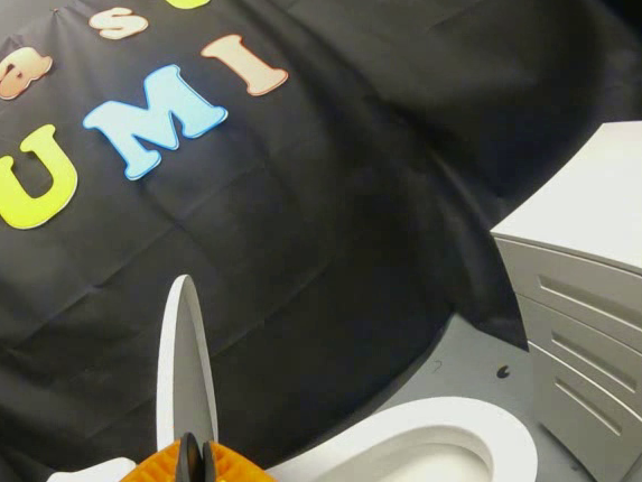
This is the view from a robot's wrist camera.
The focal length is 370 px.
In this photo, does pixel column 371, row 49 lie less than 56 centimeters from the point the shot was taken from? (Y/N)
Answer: N
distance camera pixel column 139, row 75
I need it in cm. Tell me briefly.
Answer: About 95.6 centimeters from the camera.
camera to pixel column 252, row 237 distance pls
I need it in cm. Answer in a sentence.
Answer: The camera is 102.4 centimeters from pixel column 252, row 237.
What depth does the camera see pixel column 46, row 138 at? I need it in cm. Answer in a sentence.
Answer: It's 83.0 centimeters away.
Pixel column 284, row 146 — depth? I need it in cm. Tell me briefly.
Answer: 109.5 centimeters.
